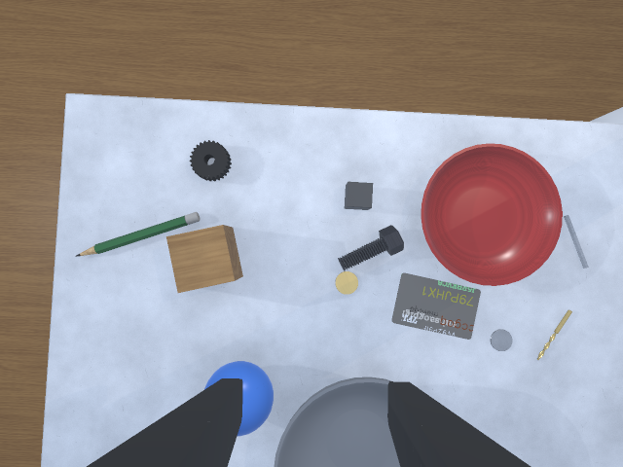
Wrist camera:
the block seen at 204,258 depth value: 14.6 inches.
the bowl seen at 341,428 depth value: 16.5 inches.
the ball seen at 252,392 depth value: 14.3 inches.
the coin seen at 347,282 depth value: 16.7 inches.
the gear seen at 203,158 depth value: 16.2 inches.
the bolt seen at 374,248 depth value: 16.1 inches.
